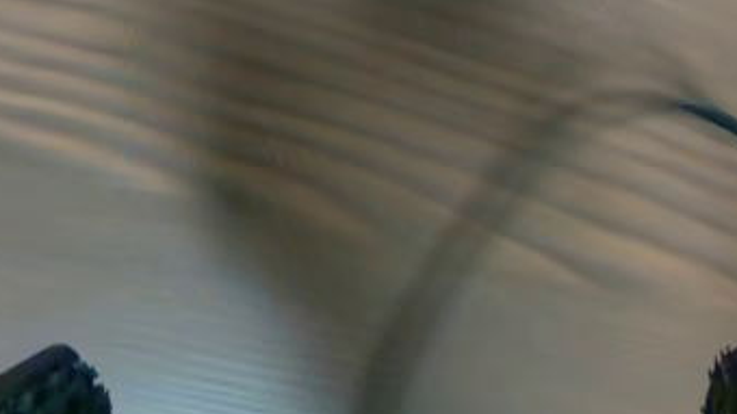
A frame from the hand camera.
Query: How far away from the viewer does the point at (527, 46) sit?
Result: ~25.7 cm.
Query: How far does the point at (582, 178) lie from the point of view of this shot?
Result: ~25.5 cm.
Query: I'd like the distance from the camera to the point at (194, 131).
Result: ~24.1 cm.
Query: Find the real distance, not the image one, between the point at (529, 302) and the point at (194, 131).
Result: ~13.0 cm.
